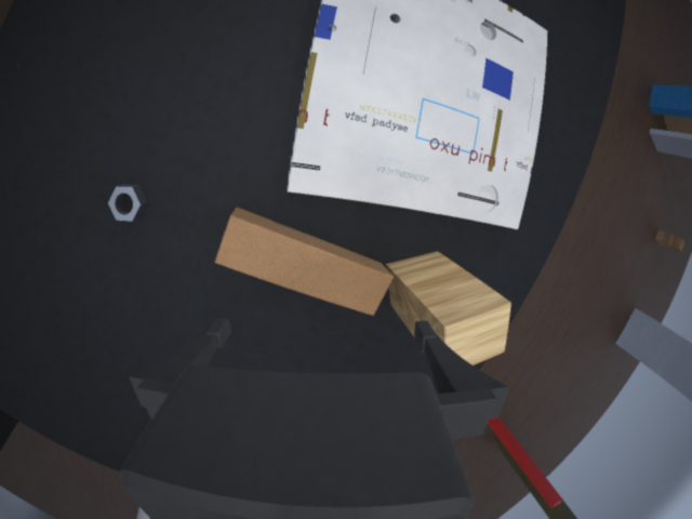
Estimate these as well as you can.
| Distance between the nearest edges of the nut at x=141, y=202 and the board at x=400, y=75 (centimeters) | 11.2 cm |
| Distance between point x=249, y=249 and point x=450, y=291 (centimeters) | 14.0 cm |
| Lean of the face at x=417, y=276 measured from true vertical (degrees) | 0 deg |
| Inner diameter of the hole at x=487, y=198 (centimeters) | 2.5 cm |
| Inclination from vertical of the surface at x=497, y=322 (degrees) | 90 deg |
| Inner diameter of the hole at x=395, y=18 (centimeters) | 0.9 cm |
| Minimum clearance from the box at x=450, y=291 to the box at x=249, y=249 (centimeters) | 0.5 cm |
